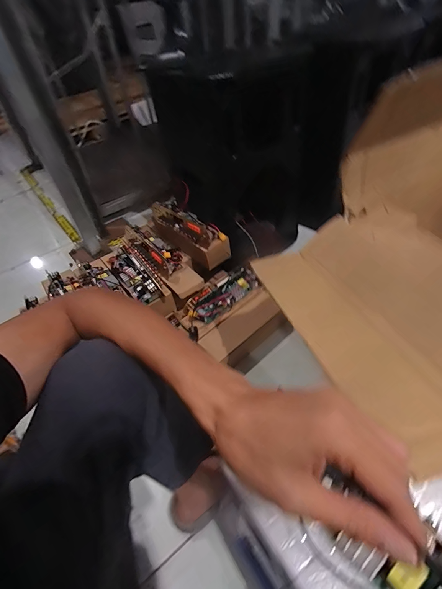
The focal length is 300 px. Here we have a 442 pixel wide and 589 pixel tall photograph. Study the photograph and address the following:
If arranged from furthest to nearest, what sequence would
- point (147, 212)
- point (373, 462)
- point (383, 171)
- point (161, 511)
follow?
point (147, 212)
point (161, 511)
point (383, 171)
point (373, 462)

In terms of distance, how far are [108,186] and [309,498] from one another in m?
1.709

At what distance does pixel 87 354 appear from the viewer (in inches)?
11.15

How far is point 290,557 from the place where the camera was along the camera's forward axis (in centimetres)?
30.3

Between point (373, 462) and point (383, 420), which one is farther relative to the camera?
point (383, 420)

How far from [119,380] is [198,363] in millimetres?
79

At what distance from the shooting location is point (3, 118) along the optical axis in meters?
2.058

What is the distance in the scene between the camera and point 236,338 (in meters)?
0.813

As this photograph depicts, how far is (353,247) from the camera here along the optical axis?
51.4 centimetres

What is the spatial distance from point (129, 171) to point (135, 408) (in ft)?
5.279

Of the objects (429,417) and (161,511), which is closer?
(429,417)

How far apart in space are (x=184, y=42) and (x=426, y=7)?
3.841 ft

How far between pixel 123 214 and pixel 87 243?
240 millimetres

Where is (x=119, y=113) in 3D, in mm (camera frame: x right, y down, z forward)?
(-739, -1314, 2172)

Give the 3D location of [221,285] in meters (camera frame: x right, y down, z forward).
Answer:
(0.002, -0.025, 0.864)

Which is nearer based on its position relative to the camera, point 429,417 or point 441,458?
point 441,458

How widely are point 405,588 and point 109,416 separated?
295 millimetres

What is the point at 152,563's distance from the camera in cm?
54.9

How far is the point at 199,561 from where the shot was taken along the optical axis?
0.552 metres

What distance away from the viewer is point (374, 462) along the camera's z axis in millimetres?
152

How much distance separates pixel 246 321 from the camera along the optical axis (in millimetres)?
834

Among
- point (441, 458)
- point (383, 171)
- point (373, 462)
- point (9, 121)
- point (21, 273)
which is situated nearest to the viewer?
point (373, 462)

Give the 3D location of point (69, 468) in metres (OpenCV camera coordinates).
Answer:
(-0.135, 0.155, 0.266)
